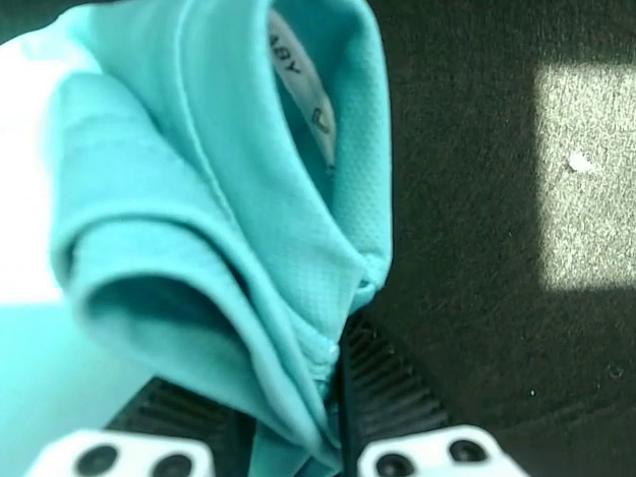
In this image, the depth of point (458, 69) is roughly 16 centimeters.
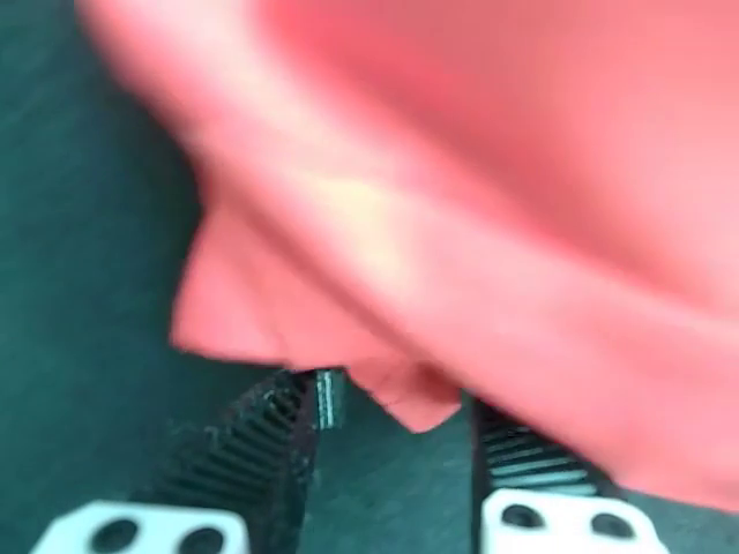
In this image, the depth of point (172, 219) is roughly 12 centimeters.
